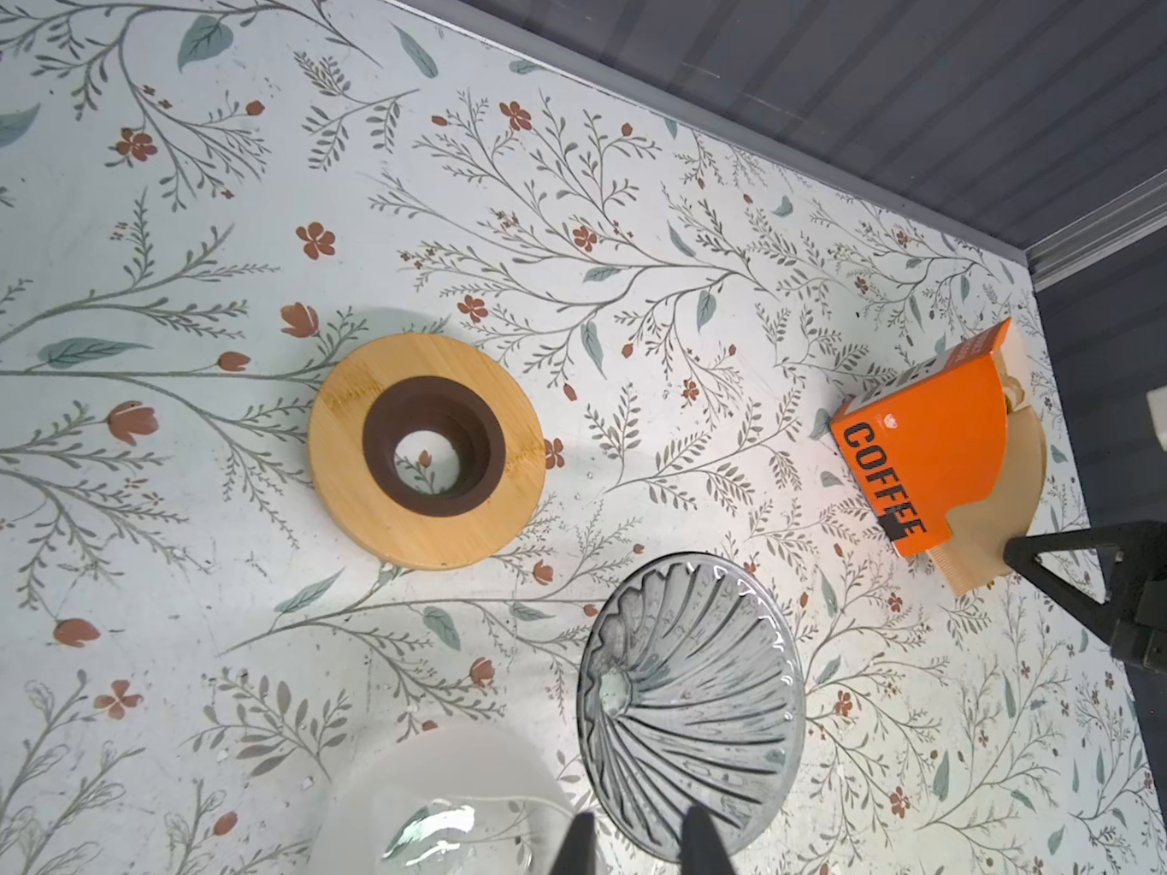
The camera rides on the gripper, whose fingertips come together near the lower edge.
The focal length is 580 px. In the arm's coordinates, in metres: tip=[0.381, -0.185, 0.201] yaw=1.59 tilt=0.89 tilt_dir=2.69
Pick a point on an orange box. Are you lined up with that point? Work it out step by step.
Orange box: pixel (926, 446)
Where the gripper would land, going straight down: (424, 762)
Gap right in the picture ≈ 0.291 m
Gap up in the picture ≈ 0.171 m
Picture right, in the arm's axes = (cos(yaw), sin(yaw)) = (cos(1.59), sin(1.59)) = (-0.019, 1.000)
Picture up, in the arm's axes = (-sin(yaw), cos(yaw)) = (-1.000, -0.019)
Move = gap right × picture right + gap up × picture up = 0.291 × (-0.019, 1.000) + 0.171 × (-1.000, -0.019) = (-0.177, 0.288) m
Target = tip + move = (0.381, -0.185) + (-0.177, 0.288) = (0.204, 0.103) m
Distance to move = √((-0.177)² + 0.288²) = 0.338 m
Lined up (within 0.02 m)? 0.338 ≥ 0.02, so no
